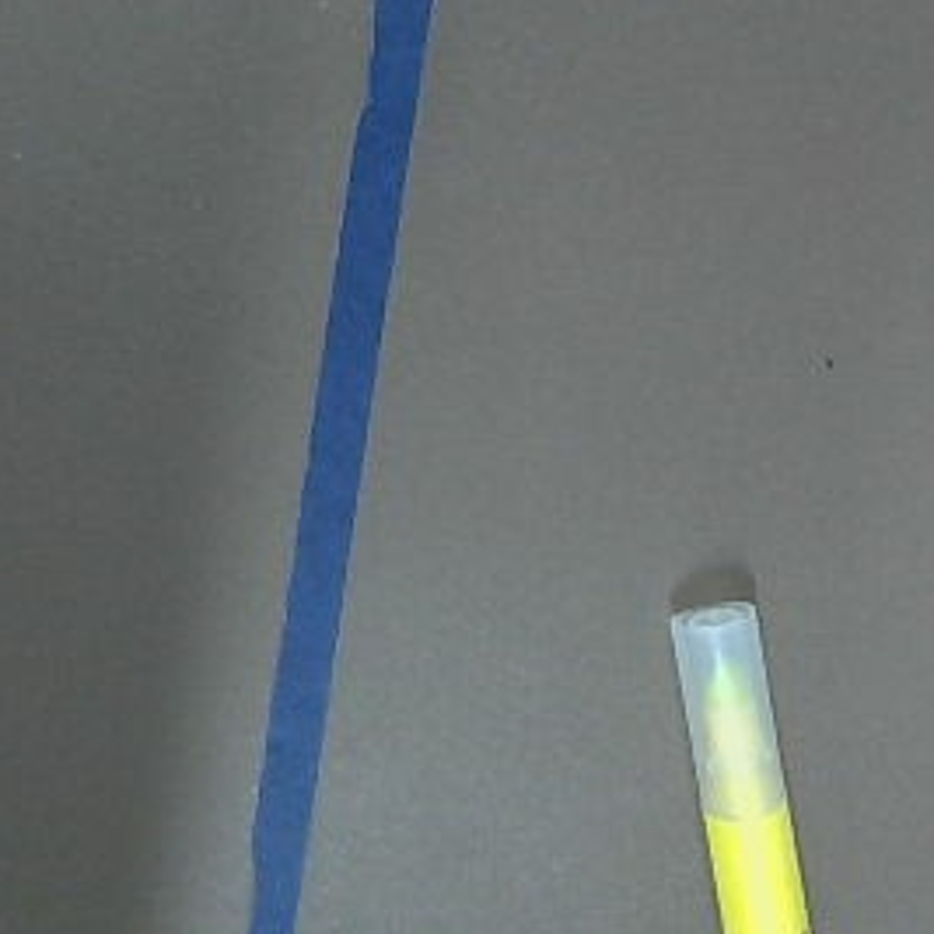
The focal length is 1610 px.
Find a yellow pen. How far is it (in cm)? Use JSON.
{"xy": [715, 641], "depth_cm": 29.2}
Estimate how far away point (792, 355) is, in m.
0.293
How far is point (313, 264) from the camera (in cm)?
28.8
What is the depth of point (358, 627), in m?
0.291
